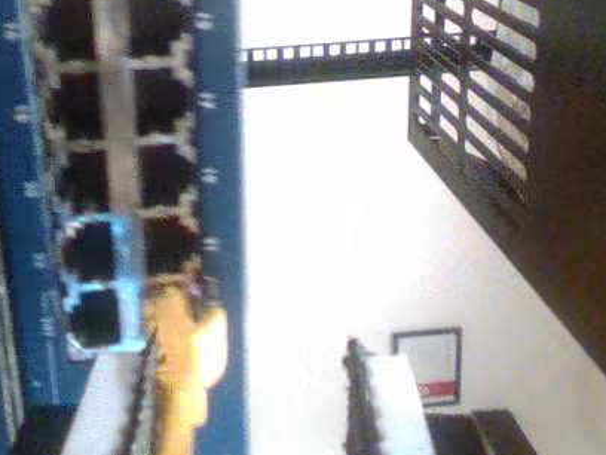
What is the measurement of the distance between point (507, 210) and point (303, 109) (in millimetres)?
2845

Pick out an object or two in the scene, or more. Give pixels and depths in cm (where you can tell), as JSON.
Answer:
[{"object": "switch", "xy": [95, 76], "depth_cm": 15.5}, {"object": "cable", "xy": [180, 396]}]

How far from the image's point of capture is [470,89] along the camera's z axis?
518mm

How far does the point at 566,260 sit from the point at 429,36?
0.23 metres

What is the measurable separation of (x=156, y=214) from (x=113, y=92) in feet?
0.08

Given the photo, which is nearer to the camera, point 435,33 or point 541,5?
point 541,5

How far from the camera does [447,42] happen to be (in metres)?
0.55

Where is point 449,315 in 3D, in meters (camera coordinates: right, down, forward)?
(0.667, 0.402, 4.210)

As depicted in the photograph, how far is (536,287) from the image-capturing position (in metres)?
0.44

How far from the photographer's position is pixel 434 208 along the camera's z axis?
3.89m

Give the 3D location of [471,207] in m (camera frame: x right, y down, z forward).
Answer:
(0.097, -0.012, 0.530)

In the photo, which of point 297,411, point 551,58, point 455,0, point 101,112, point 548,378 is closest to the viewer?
point 101,112

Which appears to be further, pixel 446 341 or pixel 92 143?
pixel 446 341

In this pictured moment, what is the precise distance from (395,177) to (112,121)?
355.1cm

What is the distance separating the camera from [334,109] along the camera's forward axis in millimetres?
3324

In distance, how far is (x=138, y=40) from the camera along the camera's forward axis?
154 mm

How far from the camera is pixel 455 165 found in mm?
554

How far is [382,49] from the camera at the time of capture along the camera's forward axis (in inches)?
38.36
